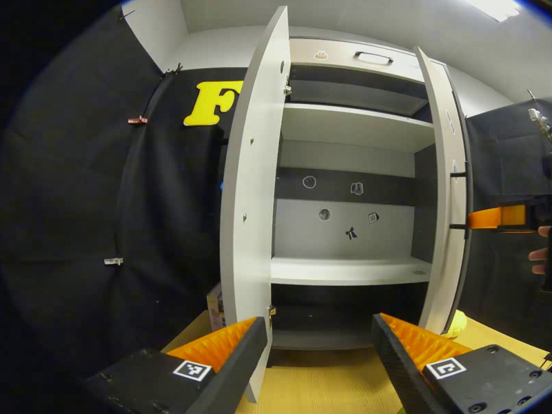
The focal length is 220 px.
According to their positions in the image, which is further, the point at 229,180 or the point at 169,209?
the point at 169,209

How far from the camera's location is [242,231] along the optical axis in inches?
9.23

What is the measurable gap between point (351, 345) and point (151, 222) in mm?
953

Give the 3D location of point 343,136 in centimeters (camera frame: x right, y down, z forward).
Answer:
(21.3, -26.5, 66.5)

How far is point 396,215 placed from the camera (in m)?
0.70

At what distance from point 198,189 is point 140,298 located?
67.1 cm

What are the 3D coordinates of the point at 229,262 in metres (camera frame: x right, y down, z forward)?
(-0.046, 0.060, 0.203)

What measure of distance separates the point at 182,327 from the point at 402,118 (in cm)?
130.9

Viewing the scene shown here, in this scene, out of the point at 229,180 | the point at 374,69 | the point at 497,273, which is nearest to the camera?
the point at 229,180

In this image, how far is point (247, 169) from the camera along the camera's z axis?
244mm

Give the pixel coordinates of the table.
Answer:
[318, 398]

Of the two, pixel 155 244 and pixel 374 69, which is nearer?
pixel 374 69

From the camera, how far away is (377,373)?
380 millimetres

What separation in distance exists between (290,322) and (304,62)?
32.70 inches

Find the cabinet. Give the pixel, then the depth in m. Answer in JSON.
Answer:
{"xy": [353, 270], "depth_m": 0.502}

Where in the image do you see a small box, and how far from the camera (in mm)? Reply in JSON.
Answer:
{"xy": [213, 306], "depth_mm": 516}

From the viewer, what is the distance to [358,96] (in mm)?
639

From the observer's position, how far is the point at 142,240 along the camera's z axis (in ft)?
2.91

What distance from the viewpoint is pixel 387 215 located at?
0.70 m

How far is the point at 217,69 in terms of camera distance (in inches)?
41.61
